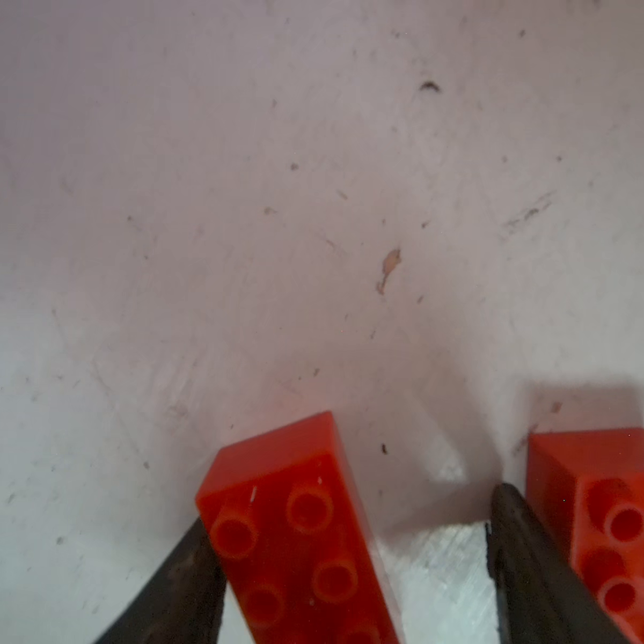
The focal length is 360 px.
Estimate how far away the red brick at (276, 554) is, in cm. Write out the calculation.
True size ≈ 3.0 cm
Opposite edges: (224, 571), (362, 527)
Size in pixels = √((362 - 224)² + (571 - 527)²) = 145 px
Depth = focal length × true size / size in pixels = 360 × 3.0 / 145 = 7.4 cm
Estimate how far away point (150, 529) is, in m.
0.098
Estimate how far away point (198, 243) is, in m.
0.086
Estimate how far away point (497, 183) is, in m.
0.085
